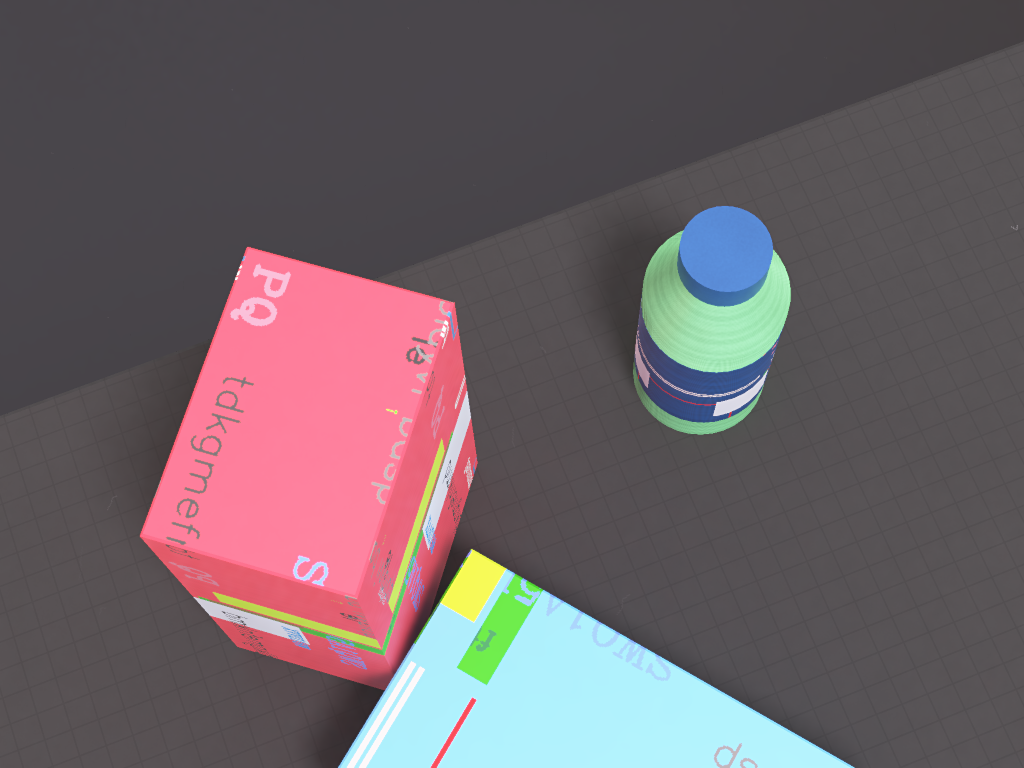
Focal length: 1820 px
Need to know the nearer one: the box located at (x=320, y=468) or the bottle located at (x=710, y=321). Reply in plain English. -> Comparing the box located at (x=320, y=468) and the bottle located at (x=710, y=321), the smaller distance from the camera belongs to the box.
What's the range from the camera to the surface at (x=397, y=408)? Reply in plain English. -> From the viewpoint of this photo, the surface at (x=397, y=408) is 52cm away.
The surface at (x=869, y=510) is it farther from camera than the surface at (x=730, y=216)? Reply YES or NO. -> YES
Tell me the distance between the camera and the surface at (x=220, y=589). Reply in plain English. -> The surface at (x=220, y=589) lies at roughly 56cm from the camera.
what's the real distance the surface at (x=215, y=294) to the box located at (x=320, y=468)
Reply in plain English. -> In the real scene, the surface at (x=215, y=294) and the box located at (x=320, y=468) are separated by 95cm, point to point.
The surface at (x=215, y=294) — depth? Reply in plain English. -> Seen from the camera, the surface at (x=215, y=294) lies at a depth of 145cm.
